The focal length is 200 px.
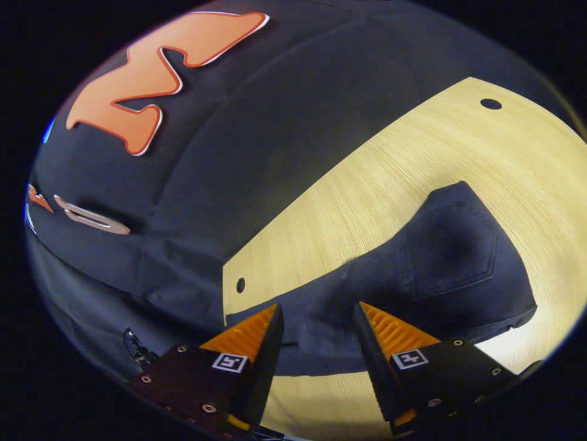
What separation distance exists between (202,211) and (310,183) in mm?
282

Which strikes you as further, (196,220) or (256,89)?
(196,220)

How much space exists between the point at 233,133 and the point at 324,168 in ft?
0.728

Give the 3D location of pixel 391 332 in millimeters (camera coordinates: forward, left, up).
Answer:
(81, -52, -70)

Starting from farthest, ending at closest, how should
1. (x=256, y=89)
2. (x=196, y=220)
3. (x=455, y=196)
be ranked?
(x=196, y=220) > (x=256, y=89) > (x=455, y=196)

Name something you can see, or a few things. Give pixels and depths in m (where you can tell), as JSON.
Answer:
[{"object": "jeans", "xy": [445, 269]}, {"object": "table", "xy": [408, 159], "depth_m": 0.292}]

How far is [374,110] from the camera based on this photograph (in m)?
0.314

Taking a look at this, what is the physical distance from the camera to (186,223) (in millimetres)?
484

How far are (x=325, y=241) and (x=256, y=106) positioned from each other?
312mm

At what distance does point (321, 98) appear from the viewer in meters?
0.284

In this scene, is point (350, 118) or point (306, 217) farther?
point (306, 217)

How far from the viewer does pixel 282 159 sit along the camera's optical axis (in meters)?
0.389

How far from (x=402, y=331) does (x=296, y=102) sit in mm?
371

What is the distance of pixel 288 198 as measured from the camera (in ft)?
1.616

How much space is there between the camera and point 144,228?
1.482ft

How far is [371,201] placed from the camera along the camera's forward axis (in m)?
0.328

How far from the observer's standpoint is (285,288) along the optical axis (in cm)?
40.8

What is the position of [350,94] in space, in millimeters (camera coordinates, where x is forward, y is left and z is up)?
(281, -97, 266)
